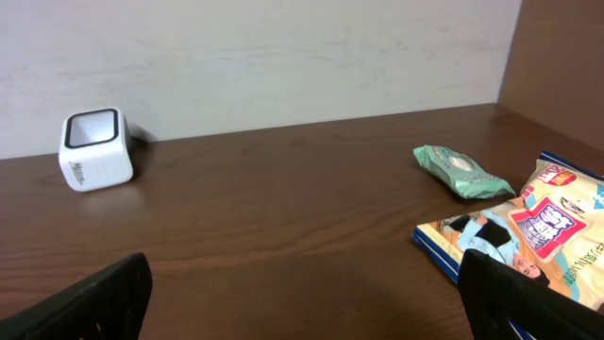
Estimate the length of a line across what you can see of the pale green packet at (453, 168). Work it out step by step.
Actual size ~ 11.1 cm
Edges: (419, 147), (494, 195)
Size in the image = sqrt((494 - 419)**2 + (195 - 147)**2) = 89 px
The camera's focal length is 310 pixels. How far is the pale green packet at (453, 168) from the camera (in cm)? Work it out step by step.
Distance from the camera = focal length * actual size / size in the image = 310 * 11.1 / 89 = 38.7 cm
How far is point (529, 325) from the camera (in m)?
0.068
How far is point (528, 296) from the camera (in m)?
0.068
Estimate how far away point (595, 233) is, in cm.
27.5
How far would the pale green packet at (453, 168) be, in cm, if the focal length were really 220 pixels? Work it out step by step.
Distance from the camera = focal length * actual size / size in the image = 220 * 11.1 / 89 = 27.4 cm
